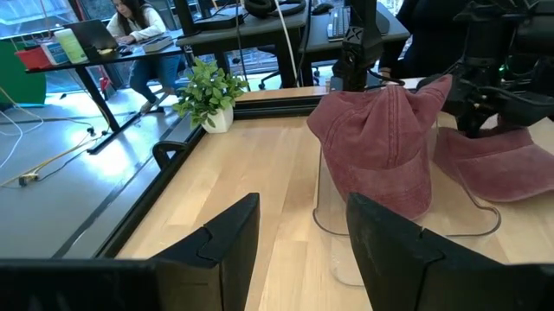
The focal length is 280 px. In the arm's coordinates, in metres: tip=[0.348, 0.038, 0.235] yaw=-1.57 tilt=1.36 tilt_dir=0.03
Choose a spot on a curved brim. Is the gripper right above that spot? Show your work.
Curved brim: pixel (396, 187)
Spot straight below the gripper: below the picture
Gap right in the picture: about 0.111 m
Gap up in the picture: about 0.187 m
Picture right, in the arm's axes = (cos(yaw), sin(yaw)) = (cos(-1.57), sin(-1.57)) = (0.001, -1.000)
Picture up, in the arm's axes = (-sin(yaw), cos(yaw)) = (1.000, 0.001)
Move = gap right * picture right + gap up * picture up = 0.111 * (0.001, -1.000) + 0.187 * (1.000, 0.001) = (0.187, -0.111) m
Goal = tip + move = (0.348, 0.038) + (0.187, -0.111) = (0.535, -0.073) m
Distance to move = sqrt(0.187^2 + (-0.111)^2) = 0.217 m
Lined up (within 0.02 m)? 0.217 >= 0.02, so no
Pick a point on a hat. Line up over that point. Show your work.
Hat: pixel (370, 126)
Spot straight below the gripper: below the picture
Gap right in the picture: about 0.080 m
Gap up in the picture: about 0.196 m
Picture right, in the arm's axes = (cos(yaw), sin(yaw)) = (cos(-1.57), sin(-1.57)) = (0.001, -1.000)
Picture up, in the arm's axes = (-sin(yaw), cos(yaw)) = (1.000, 0.001)
Move = gap right * picture right + gap up * picture up = 0.080 * (0.001, -1.000) + 0.196 * (1.000, 0.001) = (0.196, -0.080) m
Goal = tip + move = (0.348, 0.038) + (0.196, -0.080) = (0.544, -0.042) m
Distance to move = sqrt(0.196^2 + (-0.080)^2) = 0.212 m
Lined up before the move (within 0.02 m)? 0.212 >= 0.02, so no
